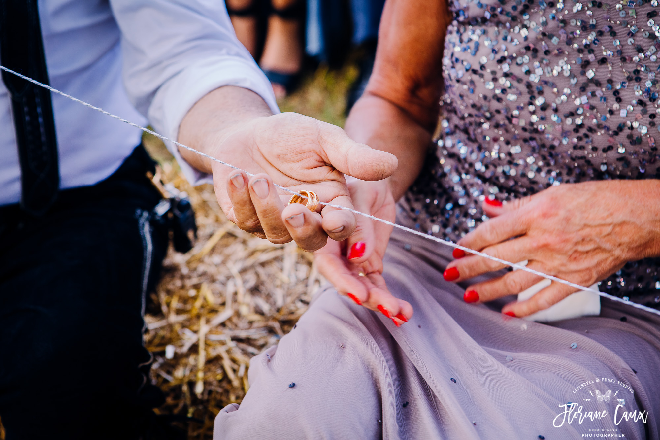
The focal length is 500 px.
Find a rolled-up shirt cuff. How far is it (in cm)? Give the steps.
Pixel: (198, 88)
Endpoints: (162, 133), (250, 61)
Size in pixels = sqrt((250 - 162)^2 + (133 - 61)^2) = 114 px
True size ≈ 9.5 cm
Distance = focal length * true size / size in pixels = 500 * 9.5 / 114 = 41.7 cm
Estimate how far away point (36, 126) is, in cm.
41.6
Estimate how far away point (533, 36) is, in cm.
35.0
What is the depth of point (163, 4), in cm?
40.9
